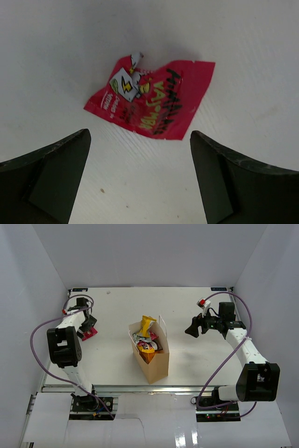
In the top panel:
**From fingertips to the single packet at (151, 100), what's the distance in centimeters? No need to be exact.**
3 cm

